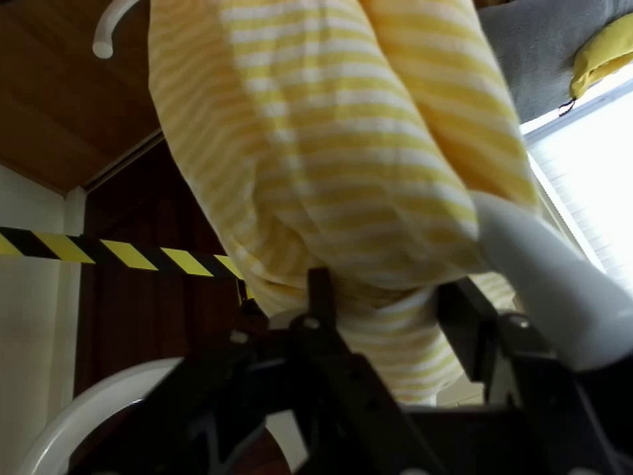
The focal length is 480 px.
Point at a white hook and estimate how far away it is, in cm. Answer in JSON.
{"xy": [560, 284], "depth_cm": 9.8}
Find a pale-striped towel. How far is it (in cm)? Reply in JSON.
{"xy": [336, 132], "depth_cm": 13.4}
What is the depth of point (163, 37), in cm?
19.4
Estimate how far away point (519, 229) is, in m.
0.11
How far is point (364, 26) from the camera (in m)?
0.14
